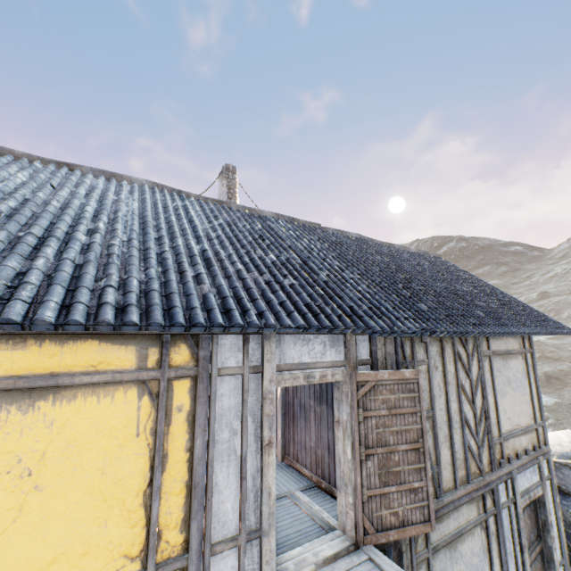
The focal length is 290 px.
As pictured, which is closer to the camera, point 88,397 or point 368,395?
point 88,397

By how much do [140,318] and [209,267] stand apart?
1373mm

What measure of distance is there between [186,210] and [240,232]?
1098 mm

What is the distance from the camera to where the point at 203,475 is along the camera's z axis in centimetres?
299

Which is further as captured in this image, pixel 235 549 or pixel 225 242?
pixel 225 242

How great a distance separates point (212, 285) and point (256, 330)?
814 millimetres

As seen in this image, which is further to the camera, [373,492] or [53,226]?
[373,492]

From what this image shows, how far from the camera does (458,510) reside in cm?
502

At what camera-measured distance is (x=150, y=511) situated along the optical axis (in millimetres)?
2721

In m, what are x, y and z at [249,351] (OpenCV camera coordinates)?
(-0.44, 0.80, 3.50)

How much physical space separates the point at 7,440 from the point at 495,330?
6956 mm

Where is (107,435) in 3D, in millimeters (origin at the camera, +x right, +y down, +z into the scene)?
(-1655, 1398, 2654)

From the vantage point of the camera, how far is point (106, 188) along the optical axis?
5.04 metres

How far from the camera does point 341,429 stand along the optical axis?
4.17 m

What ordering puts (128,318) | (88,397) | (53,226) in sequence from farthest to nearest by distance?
(53,226)
(88,397)
(128,318)

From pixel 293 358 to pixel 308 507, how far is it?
295cm

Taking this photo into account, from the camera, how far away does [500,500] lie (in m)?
5.66

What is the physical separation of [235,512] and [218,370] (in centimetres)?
154

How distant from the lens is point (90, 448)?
2576mm

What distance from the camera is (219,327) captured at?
2.74m

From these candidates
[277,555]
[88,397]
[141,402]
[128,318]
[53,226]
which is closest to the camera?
[128,318]

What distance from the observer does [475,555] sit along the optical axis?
16.7ft

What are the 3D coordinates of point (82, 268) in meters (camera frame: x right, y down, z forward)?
(-1.96, -0.16, 2.75)
